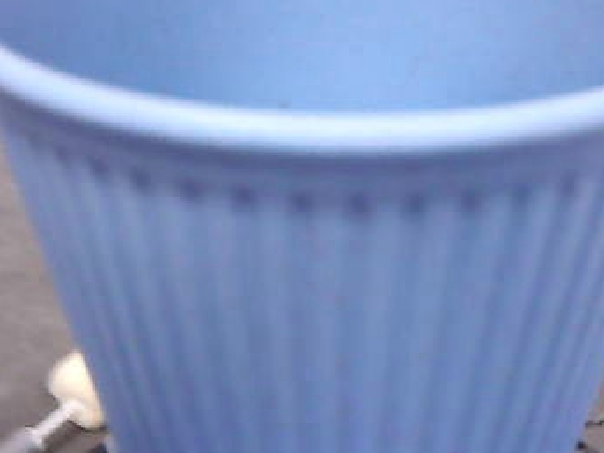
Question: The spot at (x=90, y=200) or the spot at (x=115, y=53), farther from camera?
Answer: spot at (x=115, y=53)

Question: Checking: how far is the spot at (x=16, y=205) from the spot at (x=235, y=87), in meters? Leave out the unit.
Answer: 0.784

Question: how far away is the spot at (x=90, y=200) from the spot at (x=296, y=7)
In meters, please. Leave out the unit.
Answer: 0.062

